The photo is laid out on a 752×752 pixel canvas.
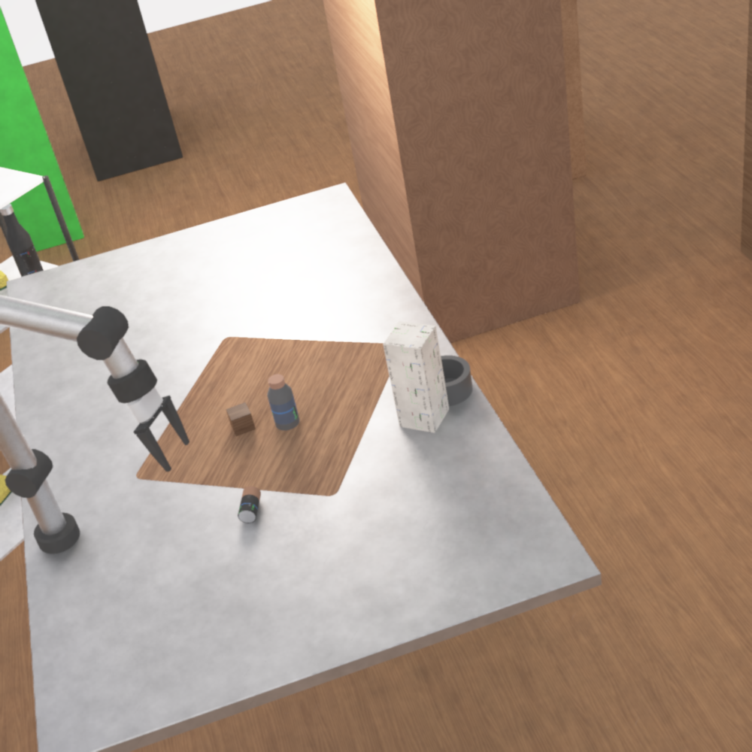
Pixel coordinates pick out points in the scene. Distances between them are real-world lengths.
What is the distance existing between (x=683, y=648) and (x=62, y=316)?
4.961 ft

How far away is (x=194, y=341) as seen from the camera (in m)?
2.500

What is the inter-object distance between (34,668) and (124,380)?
0.495 meters

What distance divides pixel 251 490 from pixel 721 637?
1.121 metres

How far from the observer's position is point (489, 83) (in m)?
3.040

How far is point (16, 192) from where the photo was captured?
2.812 meters

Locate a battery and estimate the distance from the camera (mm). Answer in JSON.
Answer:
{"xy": [249, 504], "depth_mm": 2003}

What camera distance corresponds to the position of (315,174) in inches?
178.22

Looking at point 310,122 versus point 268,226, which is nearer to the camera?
point 268,226

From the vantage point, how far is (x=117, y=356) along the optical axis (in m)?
1.745

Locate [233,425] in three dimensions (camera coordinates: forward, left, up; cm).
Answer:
(219.6, 27.4, -9.5)

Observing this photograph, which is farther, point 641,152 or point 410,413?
point 641,152

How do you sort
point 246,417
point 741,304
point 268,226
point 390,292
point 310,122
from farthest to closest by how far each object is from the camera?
point 310,122
point 741,304
point 268,226
point 390,292
point 246,417

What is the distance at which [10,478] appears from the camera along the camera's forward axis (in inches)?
76.09

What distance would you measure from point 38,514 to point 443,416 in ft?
2.465

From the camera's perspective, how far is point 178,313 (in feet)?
8.536

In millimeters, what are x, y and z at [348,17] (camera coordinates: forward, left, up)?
(3171, 76, 996)

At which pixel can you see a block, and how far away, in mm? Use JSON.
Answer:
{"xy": [241, 419], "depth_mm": 2195}

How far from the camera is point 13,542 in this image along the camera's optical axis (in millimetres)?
3073
